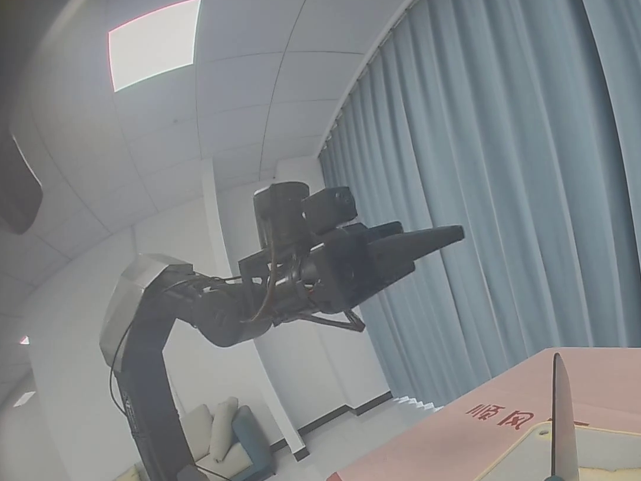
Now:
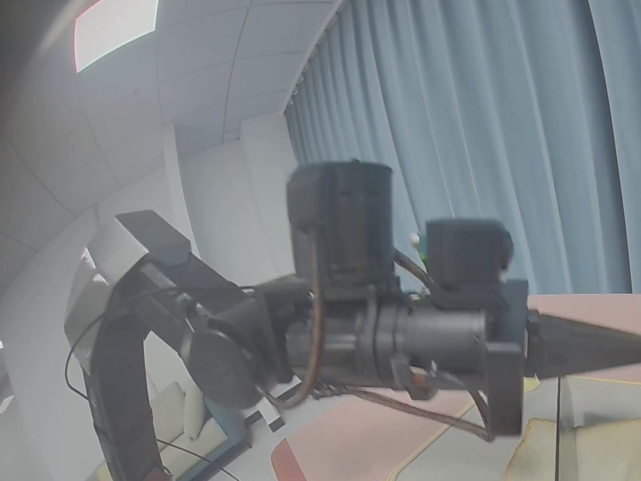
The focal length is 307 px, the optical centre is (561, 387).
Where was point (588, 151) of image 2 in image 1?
[605, 210]
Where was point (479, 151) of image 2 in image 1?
[505, 207]
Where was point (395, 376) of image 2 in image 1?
moved
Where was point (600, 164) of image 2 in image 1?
[617, 222]
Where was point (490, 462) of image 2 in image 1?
out of view
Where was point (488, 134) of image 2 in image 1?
[514, 191]
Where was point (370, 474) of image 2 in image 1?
out of view
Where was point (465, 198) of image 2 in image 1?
[492, 251]
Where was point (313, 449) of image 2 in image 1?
out of view
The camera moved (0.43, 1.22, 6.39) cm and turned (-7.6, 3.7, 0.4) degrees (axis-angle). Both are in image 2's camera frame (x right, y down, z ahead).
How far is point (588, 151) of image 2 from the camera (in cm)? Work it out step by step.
Match in image 1: (605, 210)
Lens distortion: too large to triangulate
Depth by eye ≈ 83.4 cm
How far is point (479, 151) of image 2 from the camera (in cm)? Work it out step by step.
Match in image 1: (505, 207)
Lens distortion: too large to triangulate
Depth by eye ≈ 107.4 cm
